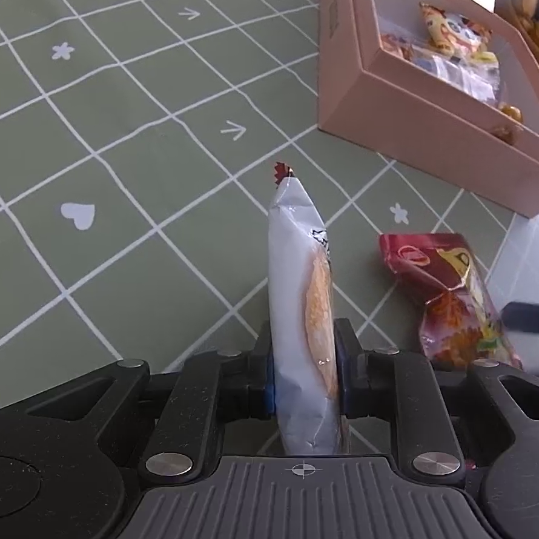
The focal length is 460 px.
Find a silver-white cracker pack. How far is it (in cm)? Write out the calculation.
Position in the image: (300, 307)
Edges: (270, 317), (332, 313)
Apparent size = √((332 − 270)² + (317 − 313)²) = 62 px
Physical size ≈ 1.6 cm
Depth = focal length × physical size / apparent size = 460 × 1.6 / 62 = 11.9 cm
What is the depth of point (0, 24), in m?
0.20
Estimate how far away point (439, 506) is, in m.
0.05
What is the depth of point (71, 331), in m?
0.15
